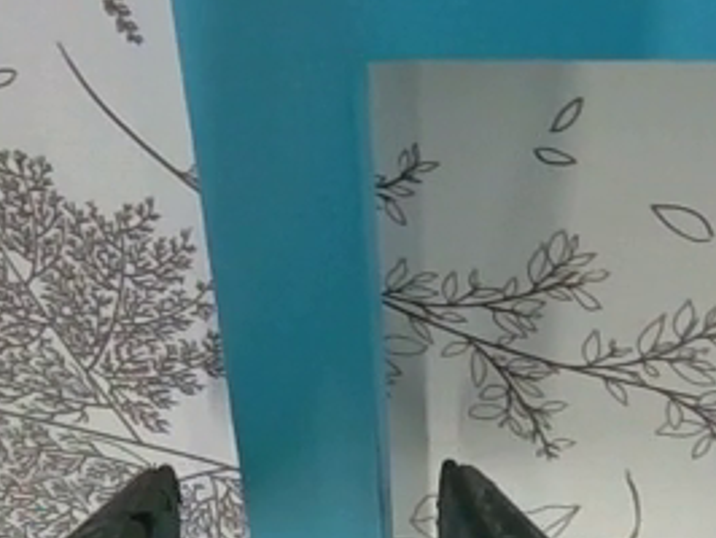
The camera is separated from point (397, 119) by 136 mm.
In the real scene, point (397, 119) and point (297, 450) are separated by 47 mm, point to point.
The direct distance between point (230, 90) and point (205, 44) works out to 6 mm.
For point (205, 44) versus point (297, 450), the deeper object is point (297, 450).
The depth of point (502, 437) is 154 mm.
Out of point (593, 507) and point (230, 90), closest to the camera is point (230, 90).
